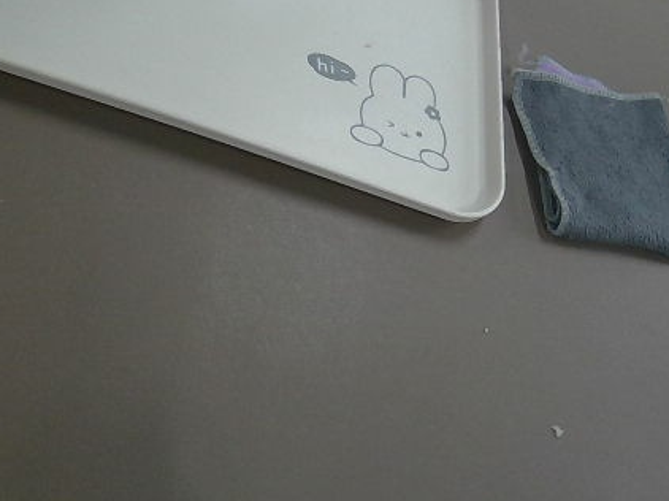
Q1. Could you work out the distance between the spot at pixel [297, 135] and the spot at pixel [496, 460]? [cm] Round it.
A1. 18 centimetres

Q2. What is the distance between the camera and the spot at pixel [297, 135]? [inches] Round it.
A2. 15 inches

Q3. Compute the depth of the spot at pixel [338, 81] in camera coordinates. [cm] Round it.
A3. 40 centimetres

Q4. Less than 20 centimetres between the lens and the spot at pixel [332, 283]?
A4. no

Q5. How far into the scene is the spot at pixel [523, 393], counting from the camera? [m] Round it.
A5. 0.36 metres

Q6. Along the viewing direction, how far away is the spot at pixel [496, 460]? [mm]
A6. 333 millimetres

